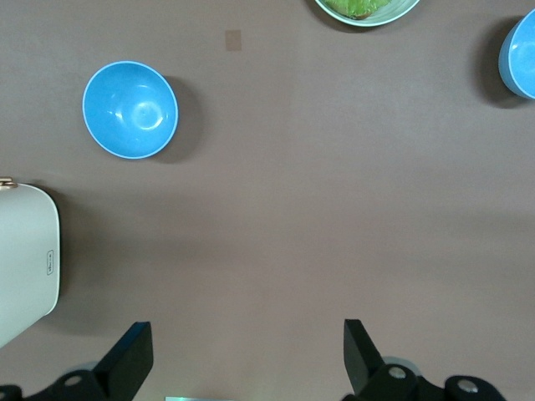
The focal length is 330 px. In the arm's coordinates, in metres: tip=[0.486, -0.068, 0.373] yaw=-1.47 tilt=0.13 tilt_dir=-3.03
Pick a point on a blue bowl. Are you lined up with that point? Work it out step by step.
Blue bowl: at (129, 104)
Spot straight below the gripper: (263, 192)
Error right in the picture ≈ -0.203 m
Error up in the picture ≈ 0.144 m
Picture right, in the arm's axes = (cos(yaw), sin(yaw)) = (cos(-1.47), sin(-1.47)) = (0.101, -0.995)
Picture up, in the arm's axes = (-sin(yaw), cos(yaw)) = (0.995, 0.101)
Move = error right × picture right + error up × picture up = -0.203 × (0.101, -0.995) + 0.144 × (0.995, 0.101) = (0.123, 0.217) m
Goal = tip + move = (0.486, -0.068) + (0.123, 0.217) = (0.609, 0.149) m
Length of the move = √(0.123² + 0.217²) = 0.249 m
Lined up (within 0.02 m)? 0.249 ≥ 0.02, so no
